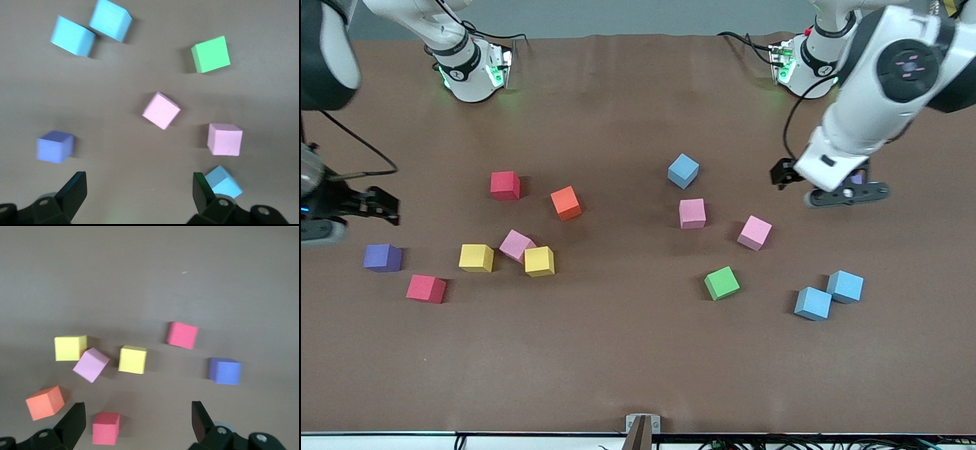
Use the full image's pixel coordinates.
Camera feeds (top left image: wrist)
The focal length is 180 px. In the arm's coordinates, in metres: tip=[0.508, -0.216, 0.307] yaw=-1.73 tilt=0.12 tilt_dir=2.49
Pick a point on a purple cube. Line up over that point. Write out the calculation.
Purple cube: at (56, 146)
Going straight down, the gripper lands at: (152, 120)
Gap right in the image ≈ -0.241 m
Gap up in the image ≈ -0.068 m
Image right, in the arm's axes = (cos(yaw), sin(yaw)) = (cos(-1.73), sin(-1.73)) = (-0.159, -0.987)
Image up, in the arm's axes = (-sin(yaw), cos(yaw)) = (0.987, -0.159)
Move = gap right × image right + gap up × image up = -0.241 × (-0.159, -0.987) + (-0.068) × (0.987, -0.159) = (-0.029, 0.249) m
Goal = tip + move = (0.508, -0.216) + (-0.029, 0.249) = (0.479, 0.033) m
Length of the move = √((-0.029)² + 0.249²) = 0.251 m
Already lined up (within 0.02 m)? 0.251 ≥ 0.02, so no
